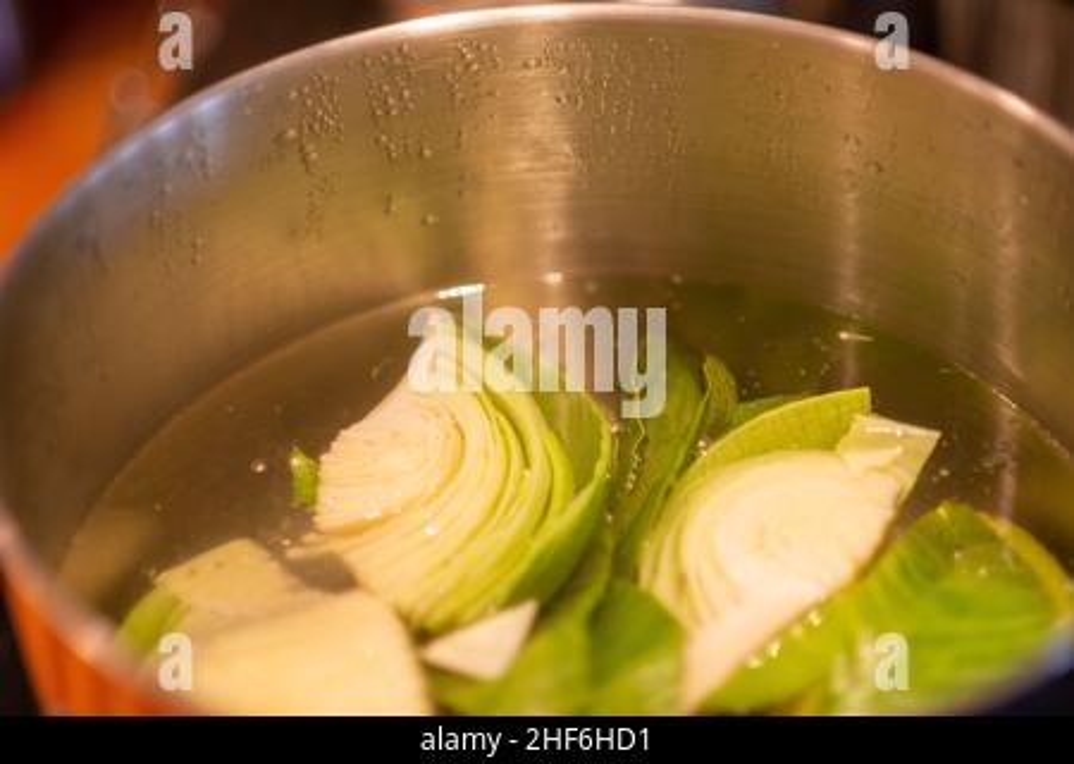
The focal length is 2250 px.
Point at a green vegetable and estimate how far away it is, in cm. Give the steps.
Location: (776, 524)
Edges: (681, 619), (881, 419)
Size in the image = √((881 - 681)² + (619 - 419)²) = 283 px
Real size ≈ 8.8 cm
Distance = focal length × real size / size in the image = 2250 × 8.8 / 283 = 70.0 cm
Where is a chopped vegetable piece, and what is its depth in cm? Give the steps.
Location: (483, 643)
Edges: (430, 664), (535, 614)
Size in the image = √((535 - 430)² + (664 - 614)²) = 116 px
Real size ≈ 3.5 cm
Distance = focal length × real size / size in the image = 2250 × 3.5 / 116 = 67.9 cm
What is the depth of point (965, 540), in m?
0.71
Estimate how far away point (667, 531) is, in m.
0.71
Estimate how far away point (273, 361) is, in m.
0.82
